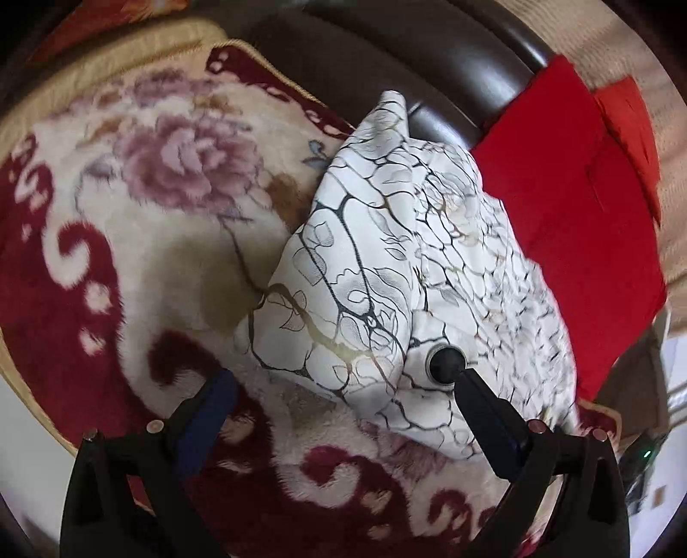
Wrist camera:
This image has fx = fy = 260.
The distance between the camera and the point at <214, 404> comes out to 0.083 m.
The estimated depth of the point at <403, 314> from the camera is 0.131 m.
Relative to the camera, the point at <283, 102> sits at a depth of 0.272 m.
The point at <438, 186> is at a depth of 0.222 m.
